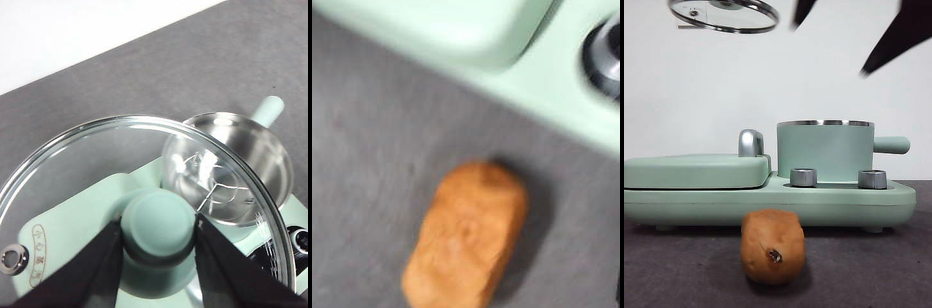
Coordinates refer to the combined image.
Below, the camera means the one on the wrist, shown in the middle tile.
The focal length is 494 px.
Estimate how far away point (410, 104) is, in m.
0.333
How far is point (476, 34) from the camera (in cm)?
23.4
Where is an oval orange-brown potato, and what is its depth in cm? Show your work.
Pixel: (466, 243)
Edges: (421, 226), (508, 260)
Apparent span = sqrt((508 - 421)^2 + (260 - 226)^2) = 93 px
Real span: about 5.0 cm
Depth = focal length * real span / apparent span = 494 * 5.0 / 93 = 26.6 cm
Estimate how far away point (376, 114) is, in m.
0.339
